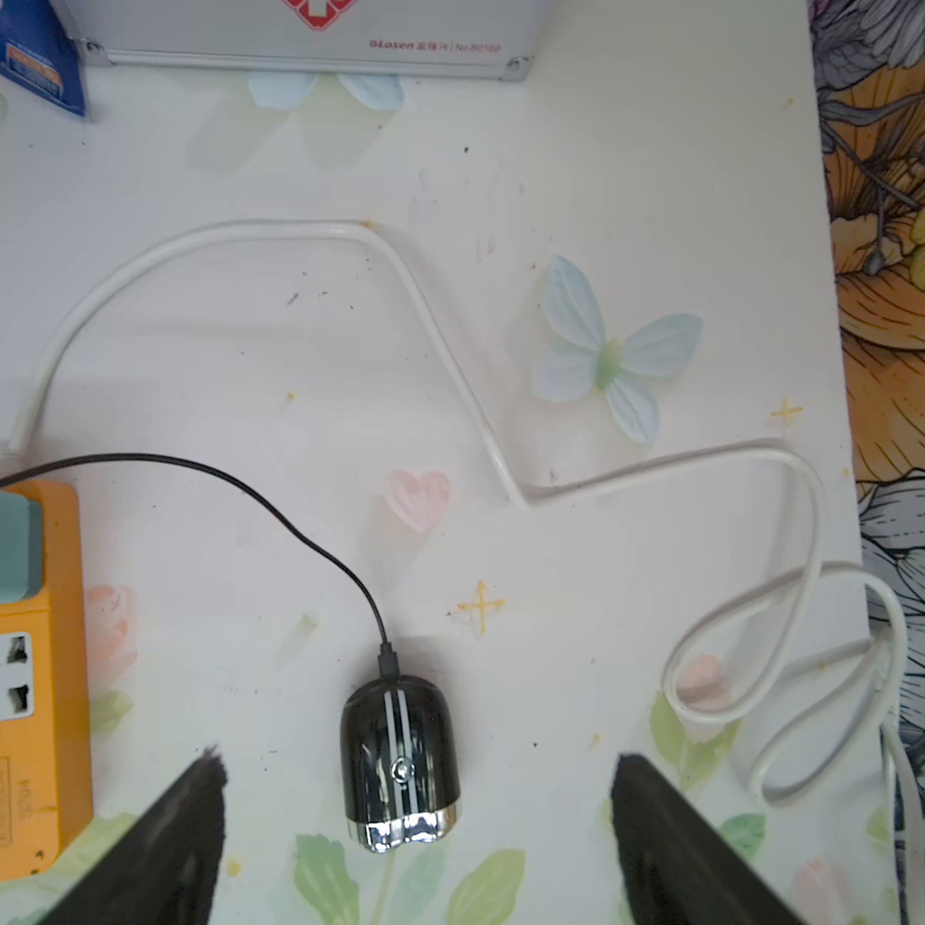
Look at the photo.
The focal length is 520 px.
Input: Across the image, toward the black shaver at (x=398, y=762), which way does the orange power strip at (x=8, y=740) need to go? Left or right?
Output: Right
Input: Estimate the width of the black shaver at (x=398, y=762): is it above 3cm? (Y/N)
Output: Y
